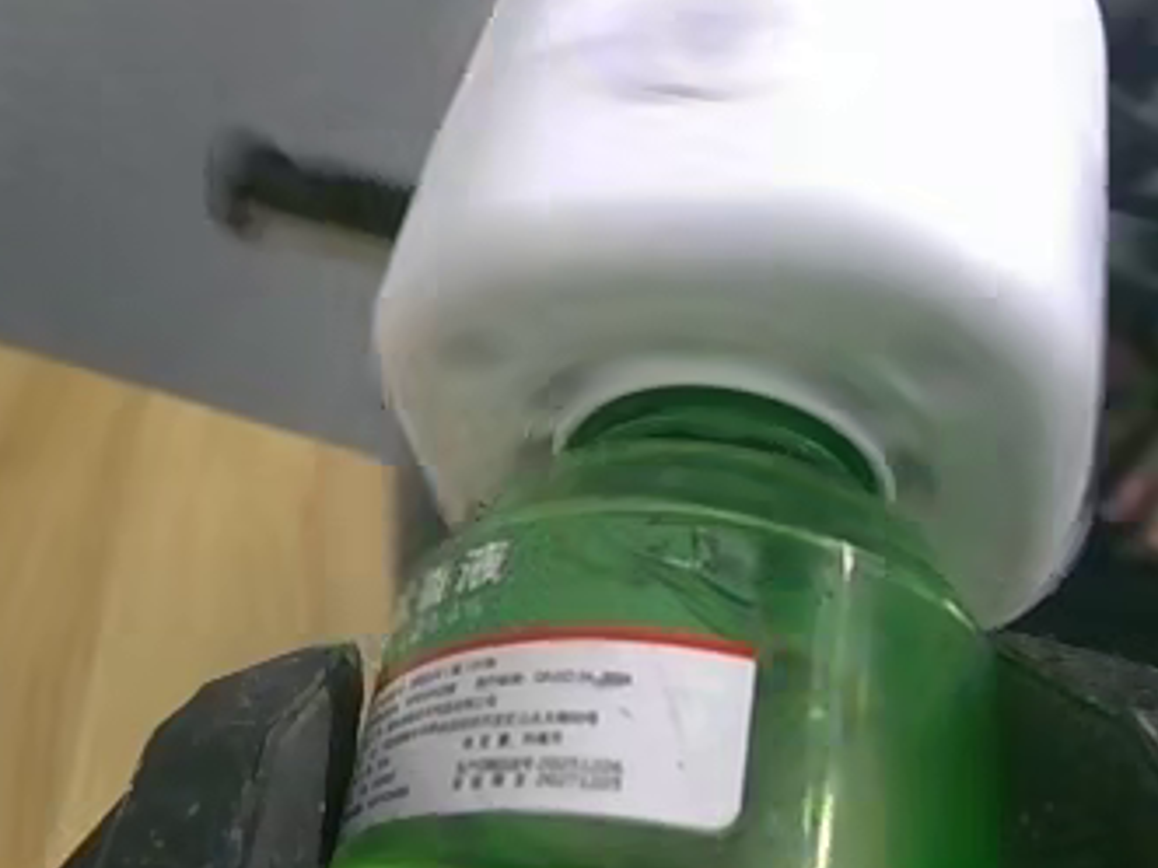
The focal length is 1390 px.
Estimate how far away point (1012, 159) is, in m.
0.098
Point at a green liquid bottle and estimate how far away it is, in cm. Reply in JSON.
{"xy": [669, 831], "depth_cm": 7.3}
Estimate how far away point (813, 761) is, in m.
0.076
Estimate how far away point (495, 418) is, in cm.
10.0
